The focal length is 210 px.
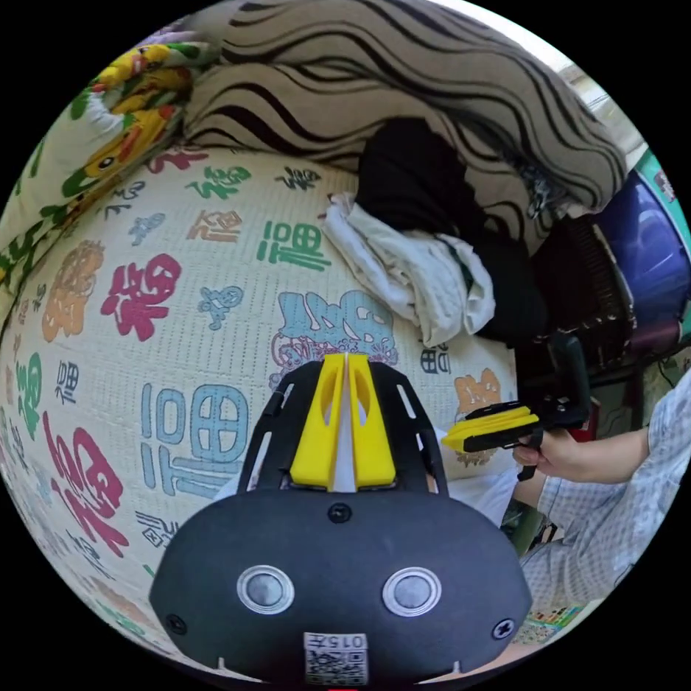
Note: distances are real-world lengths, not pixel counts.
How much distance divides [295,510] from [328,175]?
1.894ft

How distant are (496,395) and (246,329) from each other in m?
0.46

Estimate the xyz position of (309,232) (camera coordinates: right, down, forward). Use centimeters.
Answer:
(-6.2, -19.3, 32.3)

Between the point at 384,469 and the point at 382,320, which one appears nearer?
the point at 384,469

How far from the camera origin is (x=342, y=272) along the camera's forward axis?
31.4cm

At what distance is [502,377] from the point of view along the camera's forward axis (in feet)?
1.22

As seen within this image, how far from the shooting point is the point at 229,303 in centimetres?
24.6

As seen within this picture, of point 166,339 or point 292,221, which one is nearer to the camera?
point 166,339

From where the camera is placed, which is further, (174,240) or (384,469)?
(174,240)

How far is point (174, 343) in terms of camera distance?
0.681 feet

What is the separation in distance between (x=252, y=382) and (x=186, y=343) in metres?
0.10

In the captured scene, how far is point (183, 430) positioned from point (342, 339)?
23.2 cm

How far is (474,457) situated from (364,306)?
31.9 cm

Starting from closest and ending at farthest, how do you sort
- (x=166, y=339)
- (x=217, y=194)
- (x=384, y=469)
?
(x=384, y=469), (x=166, y=339), (x=217, y=194)

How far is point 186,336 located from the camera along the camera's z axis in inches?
8.49

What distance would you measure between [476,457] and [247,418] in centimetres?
37.1

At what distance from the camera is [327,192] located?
0.38m

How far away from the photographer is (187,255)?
0.24 m

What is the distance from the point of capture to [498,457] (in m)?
0.31

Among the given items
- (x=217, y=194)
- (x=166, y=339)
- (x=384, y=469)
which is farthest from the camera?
(x=217, y=194)

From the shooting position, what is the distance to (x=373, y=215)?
0.30 metres

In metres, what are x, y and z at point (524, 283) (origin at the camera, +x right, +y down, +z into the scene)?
(0.414, -0.146, 0.360)

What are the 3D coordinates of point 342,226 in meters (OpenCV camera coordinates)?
(-0.005, -0.189, 0.300)
